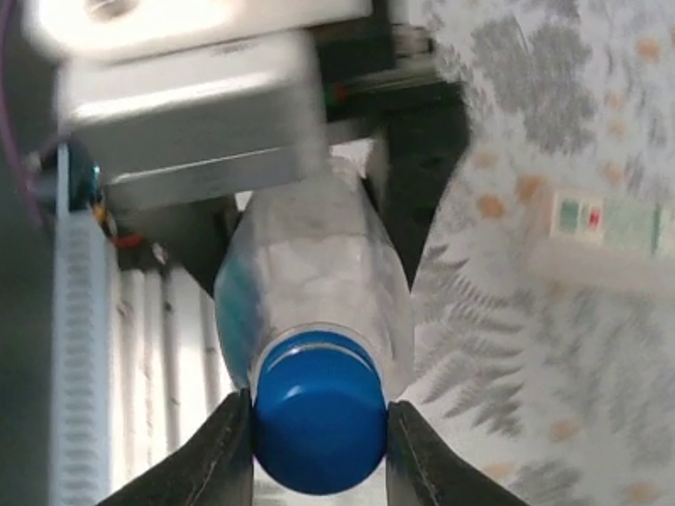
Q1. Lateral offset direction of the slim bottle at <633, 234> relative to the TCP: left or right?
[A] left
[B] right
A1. [B] right

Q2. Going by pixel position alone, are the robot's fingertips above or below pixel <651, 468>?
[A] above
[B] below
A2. [A] above

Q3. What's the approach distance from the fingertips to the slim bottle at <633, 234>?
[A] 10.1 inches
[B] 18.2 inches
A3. [A] 10.1 inches

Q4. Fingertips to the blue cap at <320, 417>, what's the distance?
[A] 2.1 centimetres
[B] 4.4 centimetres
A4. [A] 2.1 centimetres

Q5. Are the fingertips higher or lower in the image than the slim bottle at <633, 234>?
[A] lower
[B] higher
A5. [A] lower

